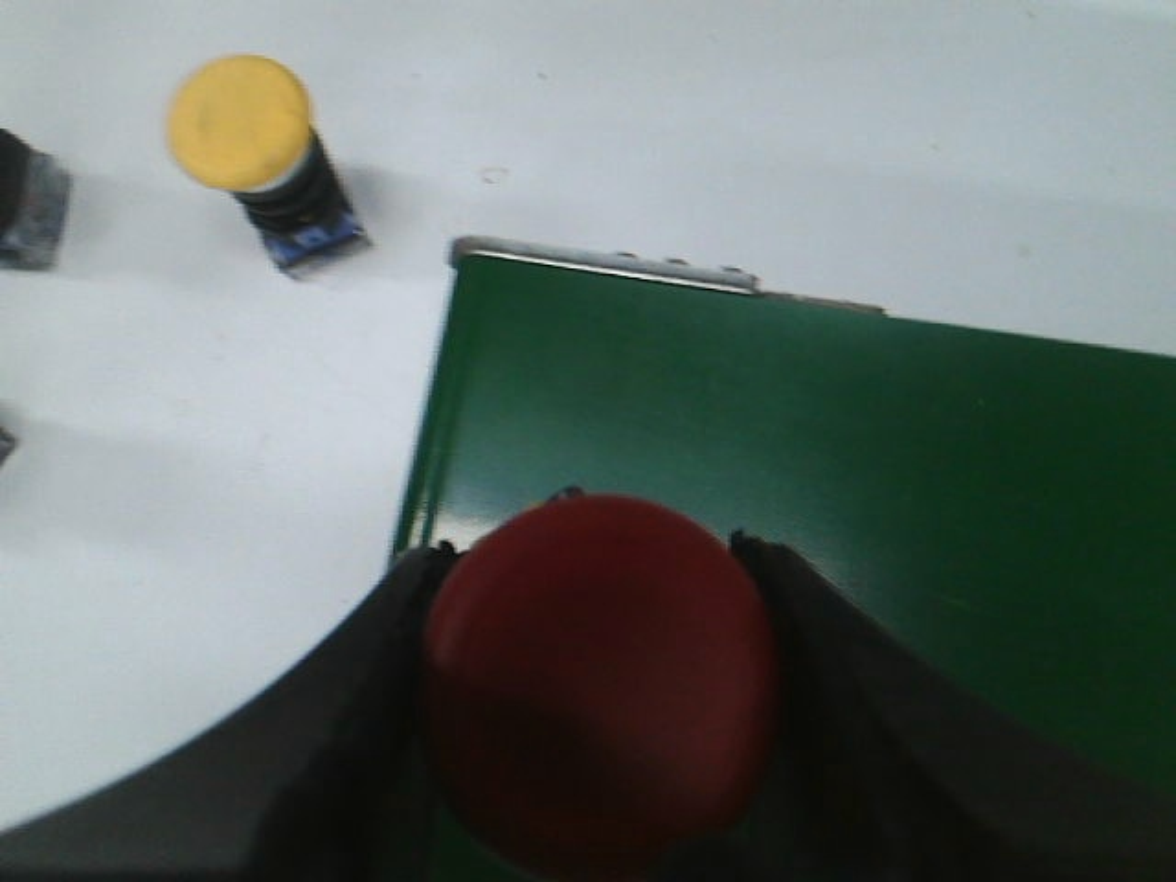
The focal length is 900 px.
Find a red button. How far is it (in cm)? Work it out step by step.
Pixel: (598, 682)
Edges: (427, 688), (772, 688)
Apparent size = 772 - 427 = 345 px
Actual size ~ 3.7 cm
Depth = focal length * actual size / apparent size = 900 * 3.7 / 345 = 9.7 cm
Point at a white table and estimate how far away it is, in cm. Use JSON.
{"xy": [186, 517], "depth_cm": 28.6}
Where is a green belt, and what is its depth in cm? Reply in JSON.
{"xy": [827, 478], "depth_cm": 22.0}
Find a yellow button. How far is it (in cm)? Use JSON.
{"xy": [248, 138], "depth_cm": 23.3}
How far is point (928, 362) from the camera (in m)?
0.23
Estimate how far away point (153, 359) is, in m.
0.30
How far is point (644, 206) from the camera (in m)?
0.31
